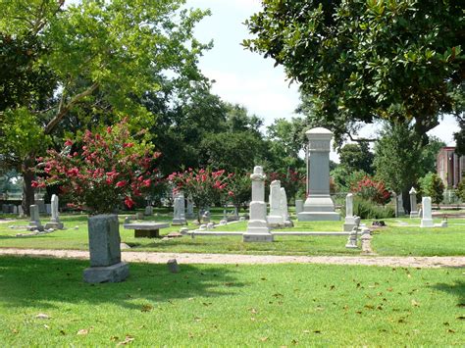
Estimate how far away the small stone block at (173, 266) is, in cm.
1199.2
